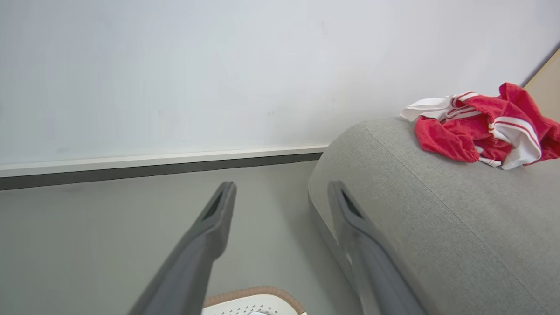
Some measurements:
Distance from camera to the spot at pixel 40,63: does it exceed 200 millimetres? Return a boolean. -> true
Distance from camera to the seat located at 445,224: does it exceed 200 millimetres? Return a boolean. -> true
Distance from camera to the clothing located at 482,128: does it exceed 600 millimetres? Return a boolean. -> false
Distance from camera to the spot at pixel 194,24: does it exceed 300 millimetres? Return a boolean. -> true
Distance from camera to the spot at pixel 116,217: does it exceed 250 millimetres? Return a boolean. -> true
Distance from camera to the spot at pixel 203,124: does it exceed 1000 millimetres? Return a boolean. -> false
